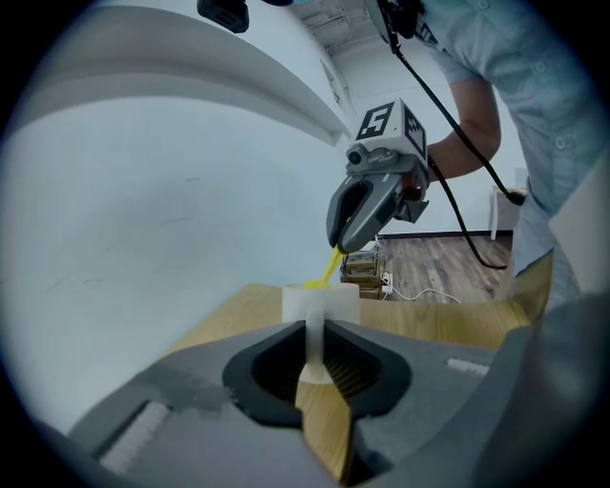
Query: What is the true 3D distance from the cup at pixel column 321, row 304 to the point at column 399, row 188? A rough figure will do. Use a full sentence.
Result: Between the cup at pixel column 321, row 304 and the point at column 399, row 188, the distance is 14 cm.
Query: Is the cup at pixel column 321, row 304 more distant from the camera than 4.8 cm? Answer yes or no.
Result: Yes.
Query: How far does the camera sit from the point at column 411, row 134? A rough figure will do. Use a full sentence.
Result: The depth at the point at column 411, row 134 is 11 cm.
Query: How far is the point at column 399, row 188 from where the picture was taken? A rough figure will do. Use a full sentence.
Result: The point at column 399, row 188 lies at roughly 13 cm from the camera.
